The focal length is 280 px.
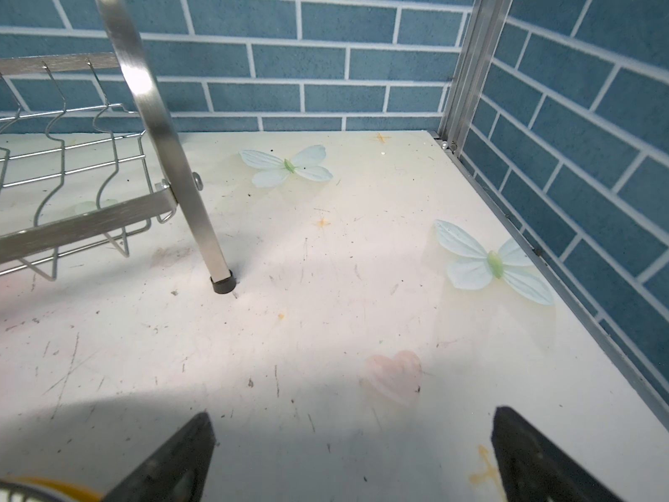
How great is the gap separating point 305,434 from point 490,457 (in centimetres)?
10.2

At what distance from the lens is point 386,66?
1.340 ft

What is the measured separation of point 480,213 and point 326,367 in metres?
0.23

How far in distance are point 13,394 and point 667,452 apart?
377mm

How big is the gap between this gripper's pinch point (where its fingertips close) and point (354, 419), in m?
0.08

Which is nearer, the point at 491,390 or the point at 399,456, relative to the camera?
the point at 399,456

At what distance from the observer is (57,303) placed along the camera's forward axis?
0.666 feet

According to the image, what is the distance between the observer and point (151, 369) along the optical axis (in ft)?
0.57

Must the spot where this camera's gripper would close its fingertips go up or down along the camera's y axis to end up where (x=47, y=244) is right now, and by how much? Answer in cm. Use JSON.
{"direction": "up", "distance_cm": 5.6}

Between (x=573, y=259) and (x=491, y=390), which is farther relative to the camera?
(x=573, y=259)

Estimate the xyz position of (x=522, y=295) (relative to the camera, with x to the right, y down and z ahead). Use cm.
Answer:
(15.7, 3.5, 22.8)

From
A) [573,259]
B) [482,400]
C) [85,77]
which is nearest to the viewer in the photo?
[482,400]

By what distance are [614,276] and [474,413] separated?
8.21 inches

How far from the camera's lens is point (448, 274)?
240 millimetres

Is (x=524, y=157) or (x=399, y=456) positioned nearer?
(x=399, y=456)

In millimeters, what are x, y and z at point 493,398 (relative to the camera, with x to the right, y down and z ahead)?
(100, 87, 170)

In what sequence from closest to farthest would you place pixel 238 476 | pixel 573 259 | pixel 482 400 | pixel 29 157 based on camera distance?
pixel 238 476 → pixel 482 400 → pixel 573 259 → pixel 29 157

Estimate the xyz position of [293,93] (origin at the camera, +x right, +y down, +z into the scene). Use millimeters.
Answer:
(-57, -208, 410)

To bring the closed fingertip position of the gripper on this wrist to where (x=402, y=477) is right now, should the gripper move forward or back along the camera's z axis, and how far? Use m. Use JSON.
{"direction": "forward", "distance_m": 0.048}

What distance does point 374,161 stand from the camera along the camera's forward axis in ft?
1.20

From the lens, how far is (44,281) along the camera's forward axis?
0.22 m

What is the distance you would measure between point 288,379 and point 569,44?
391 mm

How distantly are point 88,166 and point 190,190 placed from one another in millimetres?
252

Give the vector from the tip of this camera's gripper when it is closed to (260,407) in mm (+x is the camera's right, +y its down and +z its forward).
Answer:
(-47, 31, 68)

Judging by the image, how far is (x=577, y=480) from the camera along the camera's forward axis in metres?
0.06

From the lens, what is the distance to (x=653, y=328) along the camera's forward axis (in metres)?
0.22

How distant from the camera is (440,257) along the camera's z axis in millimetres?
254
